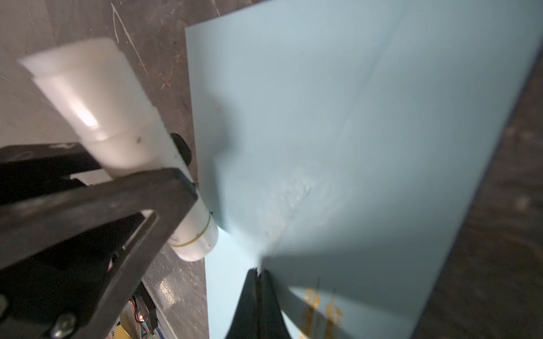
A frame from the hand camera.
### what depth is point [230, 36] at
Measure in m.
around 0.076 m

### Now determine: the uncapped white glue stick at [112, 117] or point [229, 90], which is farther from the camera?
point [229, 90]

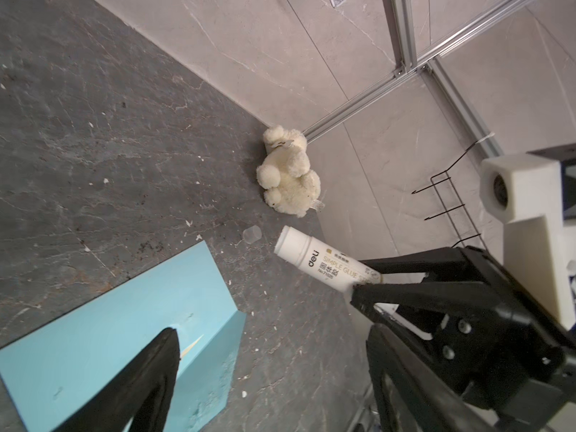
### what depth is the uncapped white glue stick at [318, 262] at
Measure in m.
around 0.175 m

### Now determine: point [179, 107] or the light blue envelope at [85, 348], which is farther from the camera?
point [179, 107]

